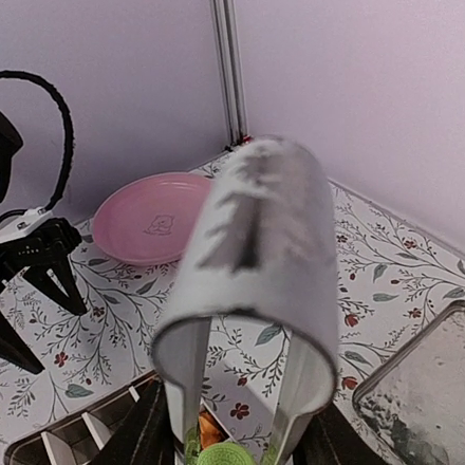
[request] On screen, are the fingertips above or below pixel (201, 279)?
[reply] Below
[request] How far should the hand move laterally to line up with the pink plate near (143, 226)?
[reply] Left 12 cm
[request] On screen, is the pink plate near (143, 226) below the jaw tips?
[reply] No
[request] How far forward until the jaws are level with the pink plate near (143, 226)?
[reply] 39 cm
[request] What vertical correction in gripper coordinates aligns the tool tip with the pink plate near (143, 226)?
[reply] Down 16 cm
